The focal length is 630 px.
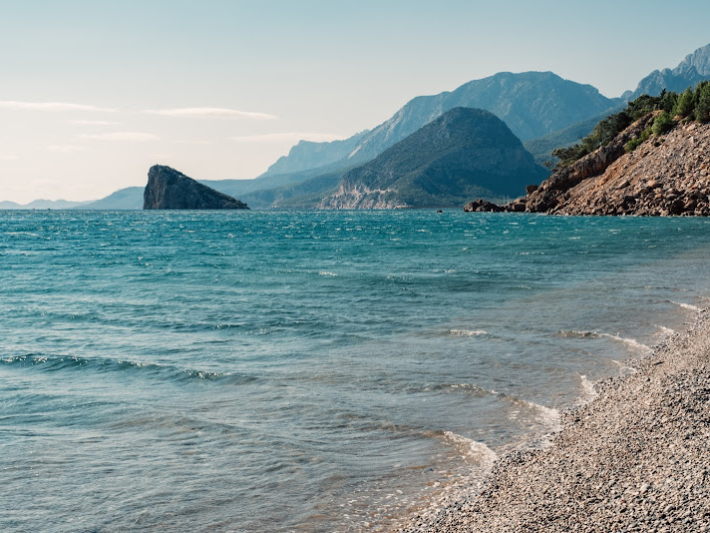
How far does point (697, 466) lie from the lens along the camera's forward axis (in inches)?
274

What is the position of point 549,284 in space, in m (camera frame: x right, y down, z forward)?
(8.48, 0.81, 27.29)

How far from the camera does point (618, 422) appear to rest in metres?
9.15

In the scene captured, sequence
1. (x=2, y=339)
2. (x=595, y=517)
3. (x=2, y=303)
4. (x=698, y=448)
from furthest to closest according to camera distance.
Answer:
(x=2, y=303) → (x=2, y=339) → (x=698, y=448) → (x=595, y=517)

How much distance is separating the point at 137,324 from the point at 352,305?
740cm

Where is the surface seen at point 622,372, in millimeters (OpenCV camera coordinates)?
(5411, 2148, 12680)

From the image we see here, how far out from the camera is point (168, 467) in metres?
8.64

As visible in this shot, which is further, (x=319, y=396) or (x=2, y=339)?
(x=2, y=339)

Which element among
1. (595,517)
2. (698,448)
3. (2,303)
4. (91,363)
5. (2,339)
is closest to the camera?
(595,517)

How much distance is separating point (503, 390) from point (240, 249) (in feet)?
143

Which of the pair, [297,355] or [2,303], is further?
[2,303]

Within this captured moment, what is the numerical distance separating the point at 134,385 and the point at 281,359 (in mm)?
3446

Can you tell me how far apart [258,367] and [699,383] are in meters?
8.61

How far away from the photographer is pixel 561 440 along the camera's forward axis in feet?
29.5

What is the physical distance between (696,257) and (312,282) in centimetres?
2223

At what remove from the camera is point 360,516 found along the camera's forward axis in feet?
24.0

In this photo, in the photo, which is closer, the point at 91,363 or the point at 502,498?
the point at 502,498

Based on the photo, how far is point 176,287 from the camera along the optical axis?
2835 cm

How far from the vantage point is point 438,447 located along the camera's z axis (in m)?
9.28

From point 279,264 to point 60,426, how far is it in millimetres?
29025

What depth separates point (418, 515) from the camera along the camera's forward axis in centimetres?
724

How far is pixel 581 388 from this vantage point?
11.8m

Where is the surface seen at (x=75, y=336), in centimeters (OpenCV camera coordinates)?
(-779, 196, 1744)
